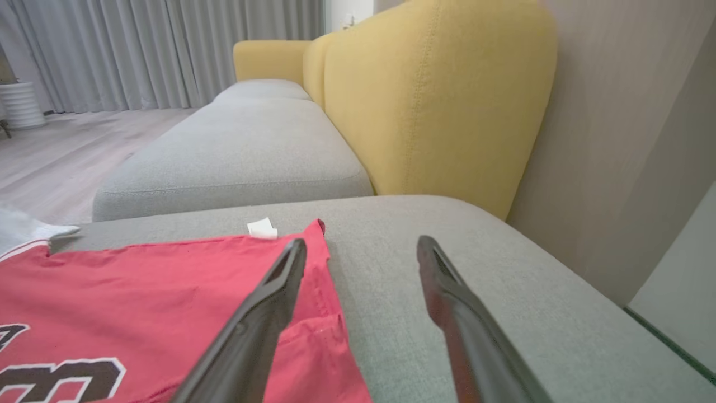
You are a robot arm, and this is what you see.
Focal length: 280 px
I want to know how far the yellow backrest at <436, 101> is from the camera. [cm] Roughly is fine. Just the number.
47
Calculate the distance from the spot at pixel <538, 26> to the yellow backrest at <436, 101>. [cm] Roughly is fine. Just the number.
21
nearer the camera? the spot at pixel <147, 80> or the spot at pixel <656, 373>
spot at pixel <656, 373>
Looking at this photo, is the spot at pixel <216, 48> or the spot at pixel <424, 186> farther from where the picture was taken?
spot at pixel <216, 48>
